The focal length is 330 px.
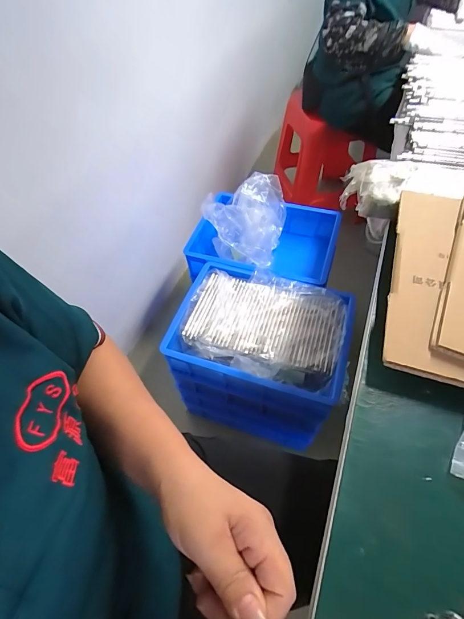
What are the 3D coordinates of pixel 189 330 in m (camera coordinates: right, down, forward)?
(-0.104, 0.053, 0.819)

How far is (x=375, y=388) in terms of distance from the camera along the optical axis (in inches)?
14.08

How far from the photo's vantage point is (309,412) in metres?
0.752

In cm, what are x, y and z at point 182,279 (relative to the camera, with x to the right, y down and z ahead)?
(-21.4, -13.2, 144.3)

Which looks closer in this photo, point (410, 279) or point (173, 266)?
point (410, 279)

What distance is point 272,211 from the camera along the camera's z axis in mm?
1016

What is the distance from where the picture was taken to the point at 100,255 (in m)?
1.242

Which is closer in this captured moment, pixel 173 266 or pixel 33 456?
pixel 33 456

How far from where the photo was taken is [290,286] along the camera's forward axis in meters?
0.874

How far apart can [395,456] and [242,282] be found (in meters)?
0.634

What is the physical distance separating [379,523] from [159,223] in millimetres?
1213

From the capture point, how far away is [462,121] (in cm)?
55.5

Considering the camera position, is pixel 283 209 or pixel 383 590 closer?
pixel 383 590

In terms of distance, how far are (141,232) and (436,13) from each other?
1108mm

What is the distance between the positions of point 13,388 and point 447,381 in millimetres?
374

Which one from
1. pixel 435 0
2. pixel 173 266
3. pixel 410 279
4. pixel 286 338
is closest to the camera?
pixel 410 279

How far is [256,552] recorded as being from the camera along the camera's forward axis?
0.217 metres

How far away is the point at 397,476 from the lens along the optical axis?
0.308 meters

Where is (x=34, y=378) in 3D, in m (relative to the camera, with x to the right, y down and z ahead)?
(-0.121, 0.042, 0.204)

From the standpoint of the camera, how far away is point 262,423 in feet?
2.915

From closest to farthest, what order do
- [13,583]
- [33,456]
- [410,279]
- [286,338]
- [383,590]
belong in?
[13,583]
[33,456]
[383,590]
[410,279]
[286,338]

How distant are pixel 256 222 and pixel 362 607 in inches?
33.41

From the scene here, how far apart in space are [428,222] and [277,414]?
22.33 inches
